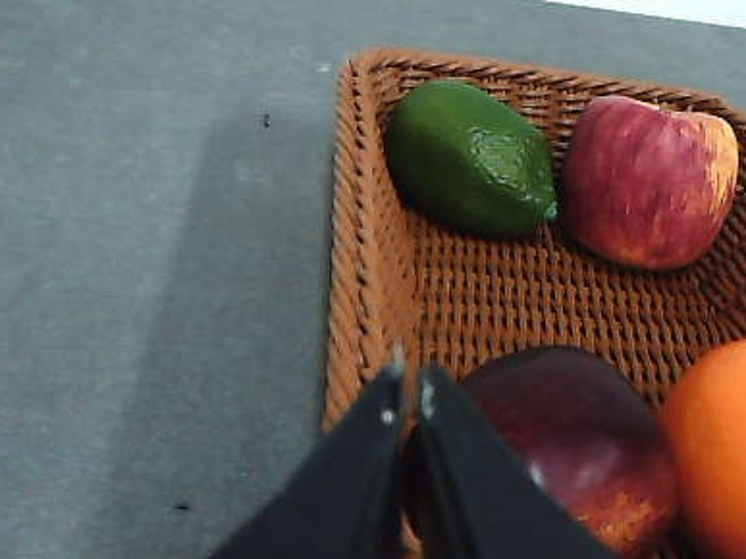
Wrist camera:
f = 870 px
Along its longest axis, the avocado measures 0.082m.
From the image, the width of the avocado is estimated at 0.058m.
Between the avocado at column 471, row 157 and the dark red fruit at column 577, row 444, the distance is 0.167m.
The camera is separated from the dark red fruit by 0.207m.
